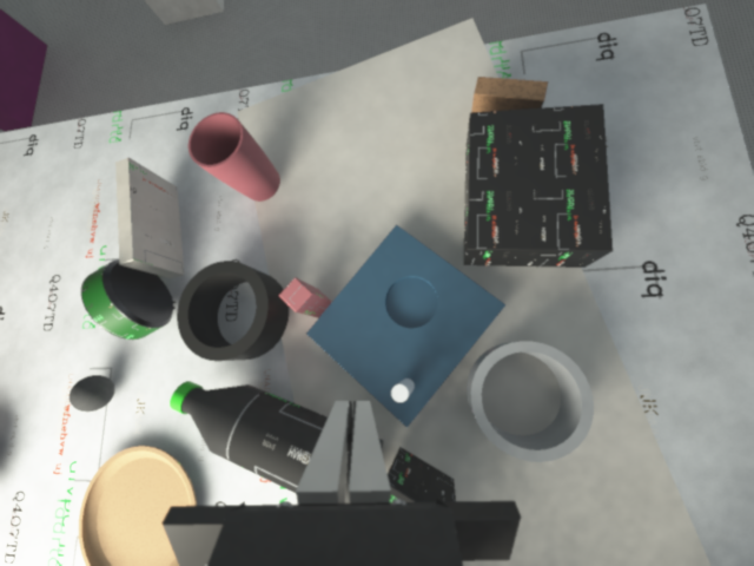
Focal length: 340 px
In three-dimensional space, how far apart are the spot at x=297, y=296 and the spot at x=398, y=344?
10.7 cm.

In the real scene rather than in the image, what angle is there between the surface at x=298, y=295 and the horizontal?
1 deg.

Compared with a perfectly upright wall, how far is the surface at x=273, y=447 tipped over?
82 deg.

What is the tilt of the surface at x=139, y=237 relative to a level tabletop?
90 deg.

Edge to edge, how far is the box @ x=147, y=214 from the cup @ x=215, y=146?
8.7 cm.

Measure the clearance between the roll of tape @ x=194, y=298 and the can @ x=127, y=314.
3.2 cm.

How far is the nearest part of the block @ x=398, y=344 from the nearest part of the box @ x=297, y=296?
0.6 cm.

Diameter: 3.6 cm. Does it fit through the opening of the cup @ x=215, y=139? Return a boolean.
True

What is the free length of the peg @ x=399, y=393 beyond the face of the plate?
5.9 cm.

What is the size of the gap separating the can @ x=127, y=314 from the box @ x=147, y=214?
0.5 cm.

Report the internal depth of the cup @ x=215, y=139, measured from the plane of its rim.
8.3 cm.

